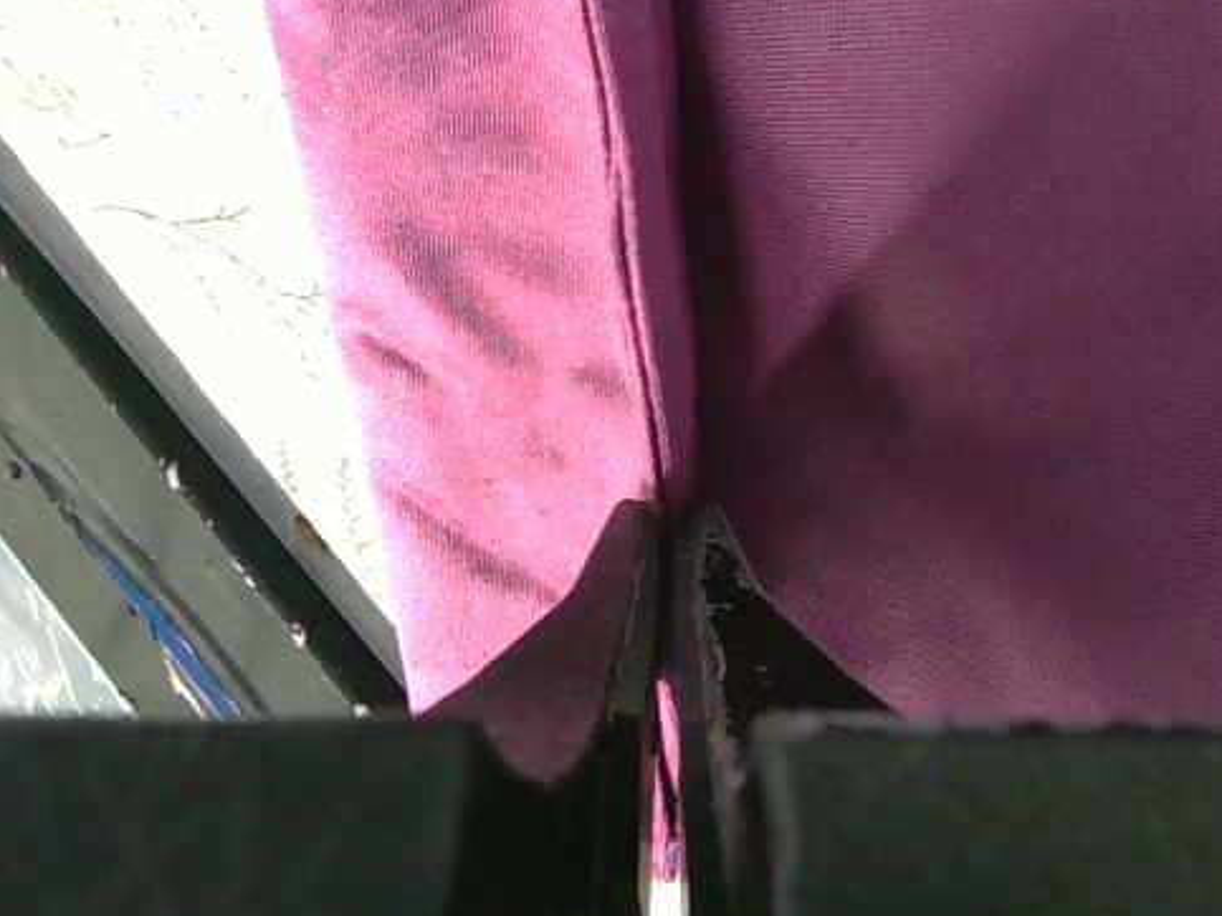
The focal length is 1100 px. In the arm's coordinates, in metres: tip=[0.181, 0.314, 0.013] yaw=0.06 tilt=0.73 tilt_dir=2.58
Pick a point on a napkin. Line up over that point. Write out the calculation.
Napkin: at (1160, 226)
Spot straight below the gripper: (702, 499)
Offset right in the image ~ 0.053 m
Offset up in the image ~ 0.050 m
Image right, in the arm's axes = (cos(yaw), sin(yaw)) = (cos(0.06), sin(0.06)) = (0.998, 0.060)
Image up, in the arm's axes = (-sin(yaw), cos(yaw)) = (-0.060, 0.998)
Move = offset right * image right + offset up * image up = 0.053 * (0.998, 0.060) + 0.050 * (-0.060, 0.998) = (0.050, 0.053) m
Goal = tip + move = (0.181, 0.314) + (0.050, 0.053) = (0.231, 0.367) m
Length of the move = sqrt(0.050**2 + 0.053**2) = 0.073 m
Lined up already (within 0.02 m)? 0.073 >= 0.02, so no
